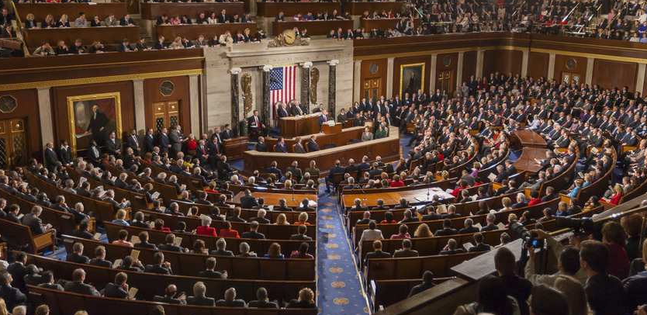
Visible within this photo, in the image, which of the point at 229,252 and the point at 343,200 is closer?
the point at 229,252

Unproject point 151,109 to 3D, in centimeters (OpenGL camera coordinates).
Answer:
(-565, 157, -1935)

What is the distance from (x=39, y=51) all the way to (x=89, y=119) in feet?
7.74

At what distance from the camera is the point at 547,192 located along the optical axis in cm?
1242

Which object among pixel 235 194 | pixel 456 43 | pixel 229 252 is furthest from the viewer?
pixel 456 43

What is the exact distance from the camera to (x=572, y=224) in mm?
4680

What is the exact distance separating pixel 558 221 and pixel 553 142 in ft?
51.9

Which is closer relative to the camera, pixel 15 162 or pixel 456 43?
pixel 15 162

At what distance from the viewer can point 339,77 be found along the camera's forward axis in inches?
932

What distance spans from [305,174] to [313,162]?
5.77 ft

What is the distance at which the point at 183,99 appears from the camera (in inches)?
785

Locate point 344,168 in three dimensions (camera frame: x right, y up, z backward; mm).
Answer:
(599, -314, -16194)

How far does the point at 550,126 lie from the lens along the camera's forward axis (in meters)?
20.8

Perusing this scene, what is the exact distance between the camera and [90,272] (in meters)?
8.55

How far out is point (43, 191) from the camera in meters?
13.7

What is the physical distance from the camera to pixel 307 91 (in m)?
22.9

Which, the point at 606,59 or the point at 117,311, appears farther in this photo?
the point at 606,59

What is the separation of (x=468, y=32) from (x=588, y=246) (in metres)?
25.1

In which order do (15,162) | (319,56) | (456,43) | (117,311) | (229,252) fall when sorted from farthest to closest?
(456,43)
(319,56)
(15,162)
(229,252)
(117,311)

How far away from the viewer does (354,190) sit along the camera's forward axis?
541 inches

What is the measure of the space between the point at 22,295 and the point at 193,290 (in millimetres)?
2341

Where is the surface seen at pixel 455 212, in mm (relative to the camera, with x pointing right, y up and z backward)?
(2710, -1121, -11795)

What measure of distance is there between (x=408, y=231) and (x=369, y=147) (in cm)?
883
